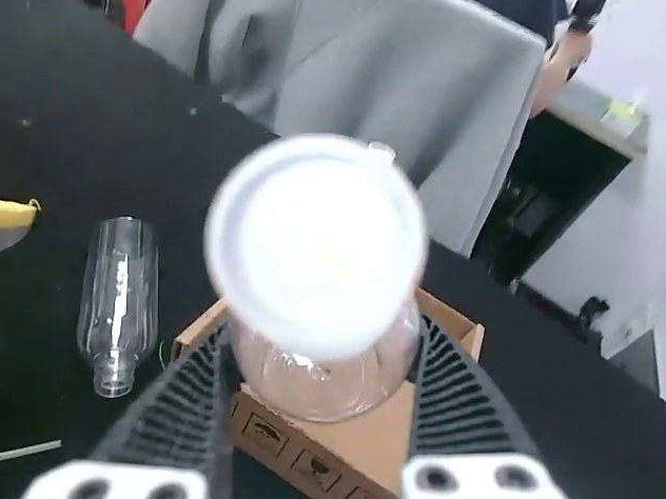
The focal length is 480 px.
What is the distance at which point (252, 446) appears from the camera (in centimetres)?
27.1

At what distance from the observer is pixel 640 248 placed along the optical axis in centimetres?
130.1

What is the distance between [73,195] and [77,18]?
0.285 metres

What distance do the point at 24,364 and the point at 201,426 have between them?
214mm

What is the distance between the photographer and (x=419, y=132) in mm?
636

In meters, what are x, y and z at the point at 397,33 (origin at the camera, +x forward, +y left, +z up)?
(0.596, -0.081, 0.270)

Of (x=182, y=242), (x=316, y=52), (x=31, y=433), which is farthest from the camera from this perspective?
(x=316, y=52)

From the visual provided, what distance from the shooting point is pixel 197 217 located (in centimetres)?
37.2

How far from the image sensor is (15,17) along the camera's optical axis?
18.41 inches

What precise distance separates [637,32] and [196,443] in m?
1.452

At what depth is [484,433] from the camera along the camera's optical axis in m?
0.085

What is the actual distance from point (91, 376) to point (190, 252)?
112mm

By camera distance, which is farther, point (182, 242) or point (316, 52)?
point (316, 52)

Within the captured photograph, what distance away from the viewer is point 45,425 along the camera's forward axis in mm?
234

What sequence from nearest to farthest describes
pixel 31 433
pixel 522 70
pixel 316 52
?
pixel 31 433
pixel 522 70
pixel 316 52

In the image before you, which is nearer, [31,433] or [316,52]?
[31,433]

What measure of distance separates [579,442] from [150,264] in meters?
0.329

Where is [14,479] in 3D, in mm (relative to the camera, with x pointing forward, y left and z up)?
(214, 144, -104)

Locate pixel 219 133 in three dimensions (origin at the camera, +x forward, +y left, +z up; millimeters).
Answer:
(464, 110, 113)

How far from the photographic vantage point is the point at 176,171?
401 millimetres

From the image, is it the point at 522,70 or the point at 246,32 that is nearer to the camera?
the point at 522,70

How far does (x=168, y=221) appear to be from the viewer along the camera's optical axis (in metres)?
0.357

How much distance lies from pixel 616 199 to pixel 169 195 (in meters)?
1.293
